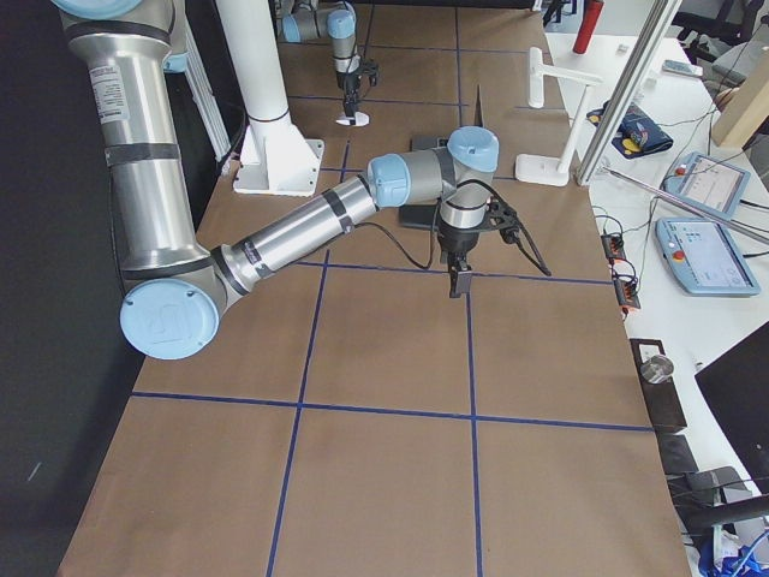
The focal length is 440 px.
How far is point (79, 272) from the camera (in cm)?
95.5
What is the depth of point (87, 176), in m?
0.941
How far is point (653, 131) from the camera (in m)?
1.709
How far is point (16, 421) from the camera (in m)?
0.823
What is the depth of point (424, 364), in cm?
108.2
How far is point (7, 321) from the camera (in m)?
0.773
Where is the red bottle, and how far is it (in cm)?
(590, 18), 200.7 cm
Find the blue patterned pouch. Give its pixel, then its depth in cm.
(638, 132), 171.6 cm
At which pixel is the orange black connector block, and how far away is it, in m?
(624, 273), 1.352 m
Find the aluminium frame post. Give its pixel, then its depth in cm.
(584, 176), 141.1 cm
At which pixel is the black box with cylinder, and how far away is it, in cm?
(655, 368), 108.3 cm
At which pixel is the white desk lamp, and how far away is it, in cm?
(544, 170), 144.8 cm
